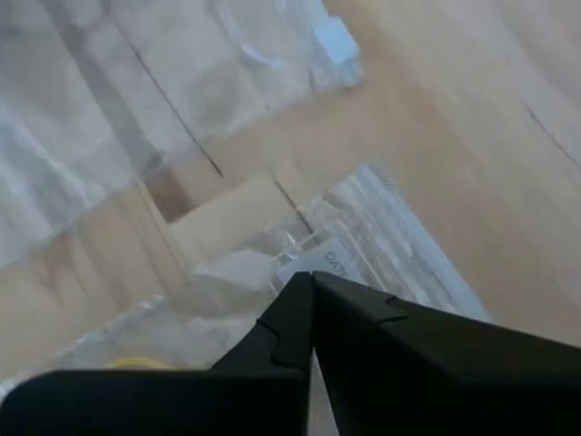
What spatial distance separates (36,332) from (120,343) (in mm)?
23

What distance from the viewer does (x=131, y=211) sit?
109 mm

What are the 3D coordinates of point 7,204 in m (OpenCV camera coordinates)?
(-0.080, -0.004, 0.107)

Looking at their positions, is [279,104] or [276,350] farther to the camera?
[279,104]

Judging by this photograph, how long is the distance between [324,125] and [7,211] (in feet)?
0.308

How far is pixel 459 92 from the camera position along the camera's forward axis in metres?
0.119

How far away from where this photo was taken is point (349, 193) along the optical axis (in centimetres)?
11.3

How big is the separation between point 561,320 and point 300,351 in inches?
3.41

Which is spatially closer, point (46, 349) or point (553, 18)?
point (46, 349)

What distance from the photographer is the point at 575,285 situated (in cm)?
11.2

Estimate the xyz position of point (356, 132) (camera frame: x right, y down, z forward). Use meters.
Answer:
(0.019, -0.025, 0.116)

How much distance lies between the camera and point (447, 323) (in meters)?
0.062

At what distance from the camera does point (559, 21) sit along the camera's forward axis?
125 mm

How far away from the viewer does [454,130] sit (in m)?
0.117

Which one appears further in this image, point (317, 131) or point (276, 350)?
point (317, 131)

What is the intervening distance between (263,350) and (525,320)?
0.083 meters

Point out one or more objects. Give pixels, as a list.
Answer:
- clear bag (333, 257)

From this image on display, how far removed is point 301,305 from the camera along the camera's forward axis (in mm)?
83
